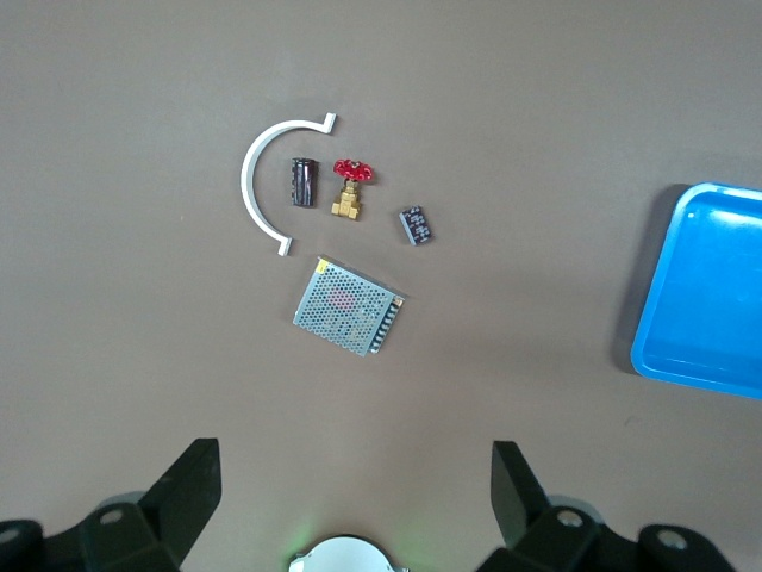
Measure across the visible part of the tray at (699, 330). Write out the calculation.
True size ~ 26.3 cm
Edge pixels: (694, 386), (729, 186)
Size in the image = sqrt((729 - 694)**2 + (386 - 186)**2) = 203 px
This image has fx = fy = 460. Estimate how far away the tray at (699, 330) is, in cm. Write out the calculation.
Depth = focal length * true size / size in the image = 460 * 26.3 / 203 = 59.6 cm
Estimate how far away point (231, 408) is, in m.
0.704
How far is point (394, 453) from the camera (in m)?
0.701
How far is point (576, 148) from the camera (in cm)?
60.0
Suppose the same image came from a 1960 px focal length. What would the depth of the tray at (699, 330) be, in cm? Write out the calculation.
Depth = focal length * true size / size in the image = 1960 * 26.3 / 203 = 253.9 cm
